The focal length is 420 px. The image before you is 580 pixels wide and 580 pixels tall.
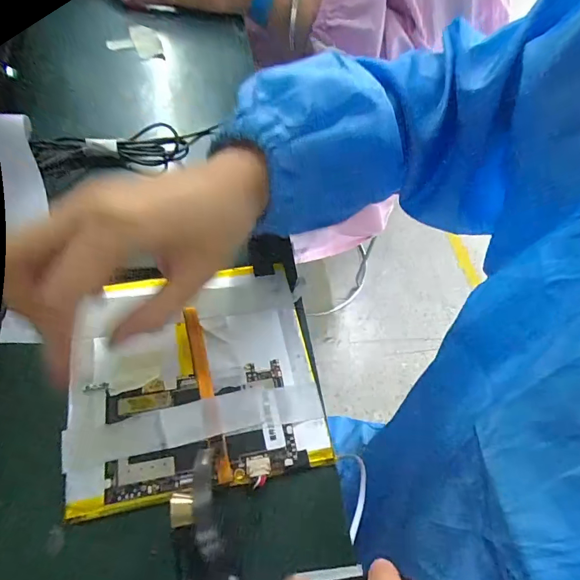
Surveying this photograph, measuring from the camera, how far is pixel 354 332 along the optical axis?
3.633ft

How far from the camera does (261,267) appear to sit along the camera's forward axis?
0.272 m

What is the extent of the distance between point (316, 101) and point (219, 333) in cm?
13.7

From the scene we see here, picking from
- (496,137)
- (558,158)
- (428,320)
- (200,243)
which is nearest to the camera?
(200,243)

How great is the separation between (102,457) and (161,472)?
30 mm

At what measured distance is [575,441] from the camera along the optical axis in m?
0.186

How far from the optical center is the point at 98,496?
0.195 metres

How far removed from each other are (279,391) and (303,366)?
0.068ft

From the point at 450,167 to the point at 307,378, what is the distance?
0.194 metres

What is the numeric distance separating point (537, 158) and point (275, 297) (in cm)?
17.8

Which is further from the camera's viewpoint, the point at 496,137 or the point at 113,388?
the point at 496,137

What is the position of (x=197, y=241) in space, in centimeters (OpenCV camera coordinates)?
(-4.1, -2.2, 18.8)

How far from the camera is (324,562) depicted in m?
0.196

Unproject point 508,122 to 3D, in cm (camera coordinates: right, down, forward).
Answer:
(13.6, -10.4, 26.2)

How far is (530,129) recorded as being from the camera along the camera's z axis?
248 millimetres

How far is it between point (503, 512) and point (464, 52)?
0.271 meters

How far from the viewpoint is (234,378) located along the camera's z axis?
230mm

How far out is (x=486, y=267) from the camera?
333mm

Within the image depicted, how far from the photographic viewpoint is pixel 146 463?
202mm

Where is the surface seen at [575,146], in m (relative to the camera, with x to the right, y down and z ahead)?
(0.156, -0.078, 0.228)

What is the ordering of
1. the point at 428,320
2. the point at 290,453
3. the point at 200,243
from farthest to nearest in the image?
the point at 428,320
the point at 290,453
the point at 200,243

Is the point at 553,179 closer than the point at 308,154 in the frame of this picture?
No

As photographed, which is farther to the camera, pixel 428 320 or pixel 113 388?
pixel 428 320
